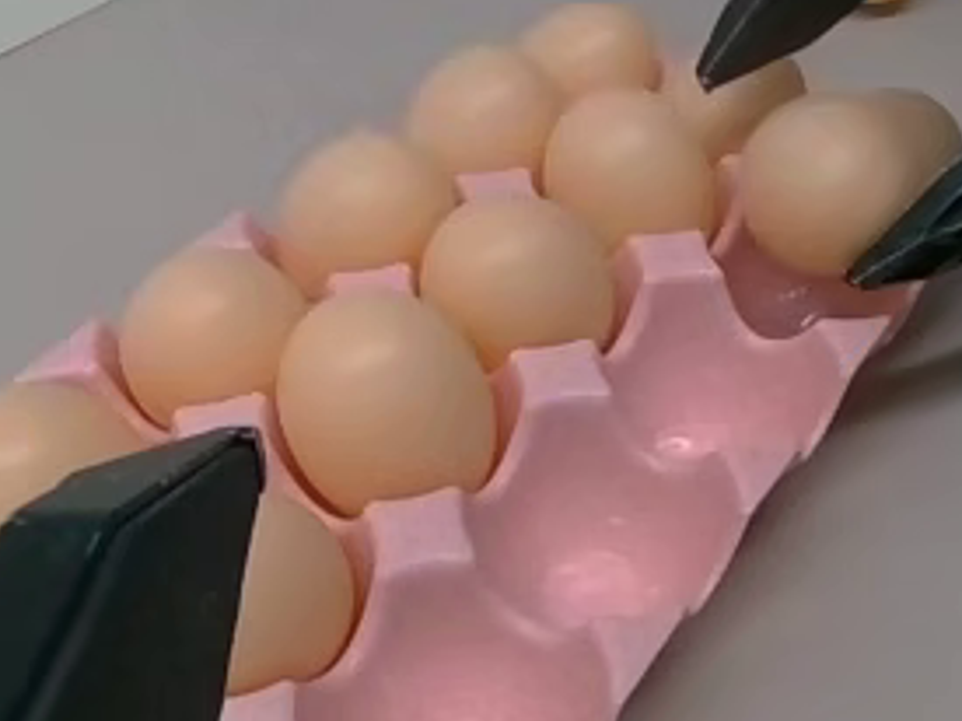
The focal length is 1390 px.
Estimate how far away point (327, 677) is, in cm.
21.9
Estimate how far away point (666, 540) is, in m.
0.25
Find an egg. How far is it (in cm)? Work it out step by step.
Location: (383, 386)
Edges: (360, 290), (403, 496)
Apparent size = √((403 - 360)² + (496 - 290)²) = 210 px
True size ≈ 3.9 cm
Distance = focal length · true size / apparent size = 1390 · 3.9 / 210 = 25.8 cm
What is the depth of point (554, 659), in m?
0.23
